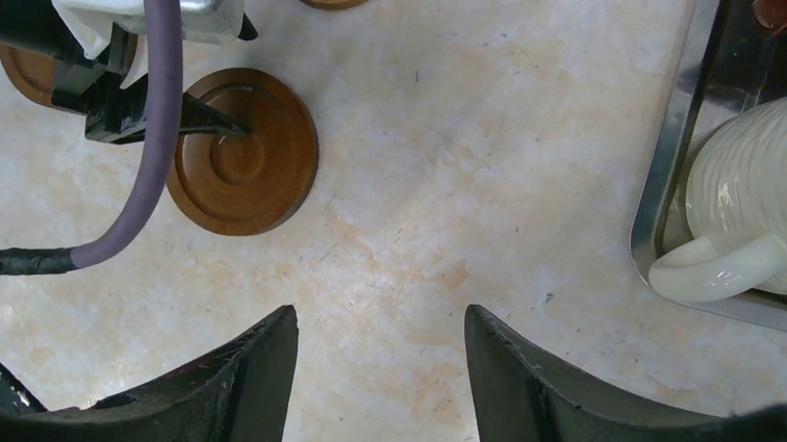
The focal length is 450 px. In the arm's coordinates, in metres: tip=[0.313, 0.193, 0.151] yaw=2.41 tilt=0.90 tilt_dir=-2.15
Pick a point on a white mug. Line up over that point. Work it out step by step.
White mug: pixel (761, 176)
Where the gripper would land: (425, 289)
Offset right in the picture ≈ 0.147 m
Offset up in the picture ≈ 0.054 m
Picture right, in the arm's axes = (cos(yaw), sin(yaw)) = (cos(2.41), sin(2.41)) = (-0.744, 0.668)
Picture up, in the arm's axes = (-sin(yaw), cos(yaw)) = (-0.668, -0.744)
Move = offset right × picture right + offset up × picture up = 0.147 × (-0.744, 0.668) + 0.054 × (-0.668, -0.744) = (-0.145, 0.058) m
Goal = tip + move = (0.313, 0.193) + (-0.145, 0.058) = (0.168, 0.251) m
Length of the move = √((-0.145)² + 0.058²) = 0.156 m
Lined up already (within 0.02 m)? 0.156 ≥ 0.02, so no
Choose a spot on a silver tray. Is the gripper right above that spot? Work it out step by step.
Silver tray: pixel (743, 68)
Where the gripper would land: (425, 289)
Offset right in the picture ≈ 0.174 m
Offset up in the picture ≈ 0.125 m
Picture right, in the arm's axes = (cos(yaw), sin(yaw)) = (cos(2.41), sin(2.41)) = (-0.744, 0.668)
Picture up, in the arm's axes = (-sin(yaw), cos(yaw)) = (-0.668, -0.744)
Move = offset right × picture right + offset up × picture up = 0.174 × (-0.744, 0.668) + 0.125 × (-0.668, -0.744) = (-0.213, 0.023) m
Goal = tip + move = (0.313, 0.193) + (-0.213, 0.023) = (0.100, 0.216) m
Length of the move = √((-0.213)² + 0.023²) = 0.214 m
Lined up (within 0.02 m)? 0.214 ≥ 0.02, so no
